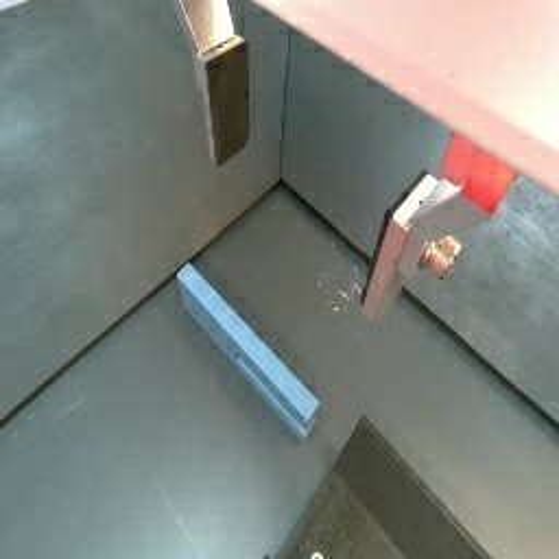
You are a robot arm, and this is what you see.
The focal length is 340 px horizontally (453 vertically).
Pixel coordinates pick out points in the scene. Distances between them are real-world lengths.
The segment joining the point at (324, 514) and the point at (459, 509) has a length of 10 cm.
Between the point at (459, 509) and the point at (411, 289), the one lying at greater depth is the point at (411, 289).
The point at (483, 361) is farther from the camera than the point at (234, 466) by 4 cm.
The distance from the camera to the point at (234, 62) is 16 cm.
From where the picture was taken, the point at (324, 514) is about 25 cm away.
Looking through the camera, the point at (525, 381) is about 29 cm away.
